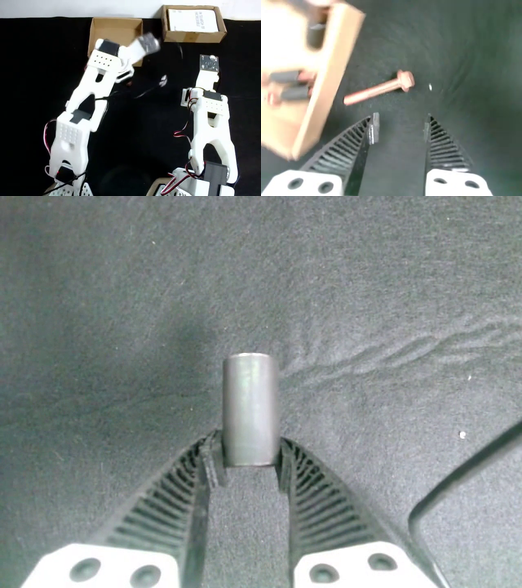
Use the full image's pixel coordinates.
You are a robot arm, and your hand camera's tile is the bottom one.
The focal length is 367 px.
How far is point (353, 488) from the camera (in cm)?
17.1
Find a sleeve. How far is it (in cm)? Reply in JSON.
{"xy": [251, 399], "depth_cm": 12.6}
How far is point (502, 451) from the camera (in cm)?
17.2
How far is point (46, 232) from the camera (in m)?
0.168
